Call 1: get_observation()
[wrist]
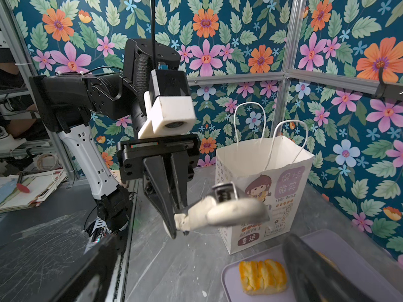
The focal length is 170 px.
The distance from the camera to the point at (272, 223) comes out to 49.0 cm.
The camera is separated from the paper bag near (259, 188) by 39.8 cm.
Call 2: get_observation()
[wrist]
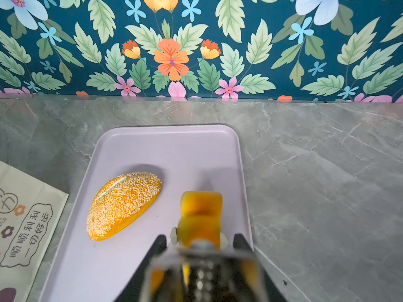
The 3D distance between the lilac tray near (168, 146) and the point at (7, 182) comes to 21.0 cm.
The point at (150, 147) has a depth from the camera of 32.2 cm.
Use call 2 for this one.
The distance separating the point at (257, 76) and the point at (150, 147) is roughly 25.8 cm.
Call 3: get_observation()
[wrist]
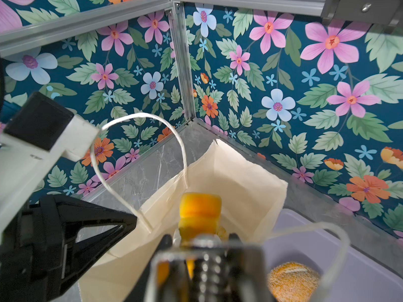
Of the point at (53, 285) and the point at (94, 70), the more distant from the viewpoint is the point at (94, 70).
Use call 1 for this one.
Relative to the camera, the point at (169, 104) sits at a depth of 13.3 cm.
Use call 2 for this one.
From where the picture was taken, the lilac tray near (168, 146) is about 32.0 cm away.
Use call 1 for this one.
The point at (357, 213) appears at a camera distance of 57.7 cm.
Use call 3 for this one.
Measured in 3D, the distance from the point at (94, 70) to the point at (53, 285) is 45.2 cm.
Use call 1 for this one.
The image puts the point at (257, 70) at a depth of 76.8 cm.
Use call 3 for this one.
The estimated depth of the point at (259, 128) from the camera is 53.1 cm.
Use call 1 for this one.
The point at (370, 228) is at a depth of 54.2 cm.
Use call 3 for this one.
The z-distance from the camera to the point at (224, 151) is 24.8 cm.
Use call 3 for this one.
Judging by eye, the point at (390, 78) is 27.8 cm from the camera.
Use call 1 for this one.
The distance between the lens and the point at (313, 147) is 71.6 cm.
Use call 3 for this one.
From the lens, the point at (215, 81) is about 55.4 cm away.
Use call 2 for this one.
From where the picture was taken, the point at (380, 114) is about 34.1 cm away.
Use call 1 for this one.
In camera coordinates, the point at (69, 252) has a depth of 50.0 cm.
